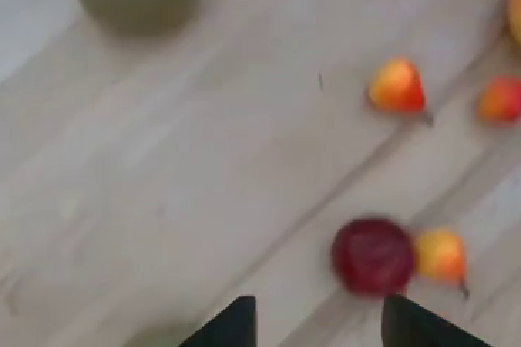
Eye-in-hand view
Operator: Cropping away the half of the image with the tiny orange-red fruit seen at [441, 256], which half would be kept, left or right?
Robot: Left.
Operator: From the camera's perspective, should a hand pushing the tiny orange-red fruit seen at [441, 256] sideways away from the gripper start on its right or left side?
Robot: Left.
Operator: Cutting the print down the middle and keeping only the right piece, would you still have most of the dark red ball?
Robot: Yes.
Operator: To shove the dark red ball toward the middle of the image, which side of it do you press on, left or right?
Robot: Right.
